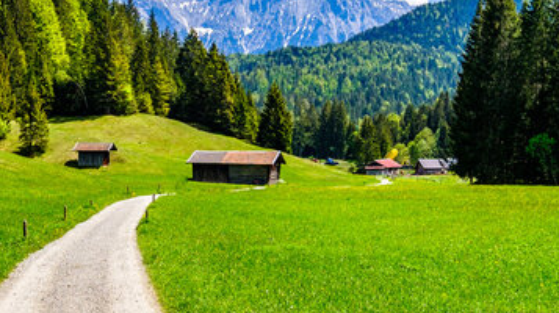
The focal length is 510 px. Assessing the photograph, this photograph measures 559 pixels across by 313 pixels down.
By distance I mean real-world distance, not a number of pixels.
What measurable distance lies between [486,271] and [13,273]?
17.5 m

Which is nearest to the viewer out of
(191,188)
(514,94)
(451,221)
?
(451,221)

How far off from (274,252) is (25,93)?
68079 millimetres

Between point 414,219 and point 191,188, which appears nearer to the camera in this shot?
point 414,219

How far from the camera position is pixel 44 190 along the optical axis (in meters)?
49.2

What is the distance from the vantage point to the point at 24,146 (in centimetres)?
7126

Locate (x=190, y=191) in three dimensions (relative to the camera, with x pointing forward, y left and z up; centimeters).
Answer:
(6058, 1077, -415)

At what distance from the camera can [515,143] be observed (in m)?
53.2

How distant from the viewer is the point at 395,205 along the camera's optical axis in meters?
38.0

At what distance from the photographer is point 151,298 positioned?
16111mm

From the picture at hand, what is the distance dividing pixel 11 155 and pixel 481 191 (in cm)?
5268

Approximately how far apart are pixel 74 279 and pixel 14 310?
3624mm

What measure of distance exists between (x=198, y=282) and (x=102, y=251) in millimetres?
8412

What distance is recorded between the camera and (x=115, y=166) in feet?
242

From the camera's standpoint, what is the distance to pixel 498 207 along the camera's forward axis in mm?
33865

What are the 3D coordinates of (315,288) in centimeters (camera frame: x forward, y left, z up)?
(1655, -110, -417)

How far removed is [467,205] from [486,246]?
13.1 m

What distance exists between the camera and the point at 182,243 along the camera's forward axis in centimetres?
2504

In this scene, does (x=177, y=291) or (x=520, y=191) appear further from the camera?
(x=520, y=191)

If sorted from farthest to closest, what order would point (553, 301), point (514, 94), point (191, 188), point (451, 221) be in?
point (191, 188) > point (514, 94) > point (451, 221) > point (553, 301)

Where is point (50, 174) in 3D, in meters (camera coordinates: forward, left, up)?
(58.08, 26.74, -2.08)

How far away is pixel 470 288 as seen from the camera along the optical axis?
1627 cm

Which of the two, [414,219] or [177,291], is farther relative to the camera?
[414,219]
